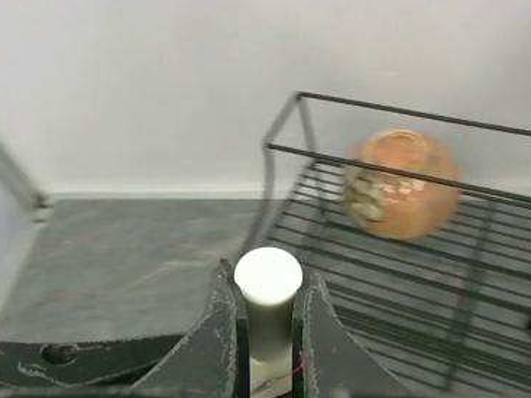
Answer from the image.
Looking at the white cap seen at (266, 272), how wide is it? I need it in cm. Close to 1.5 cm.
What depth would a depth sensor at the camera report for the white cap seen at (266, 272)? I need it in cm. That's 13.0 cm.
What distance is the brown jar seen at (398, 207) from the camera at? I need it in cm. Around 56.7 cm.
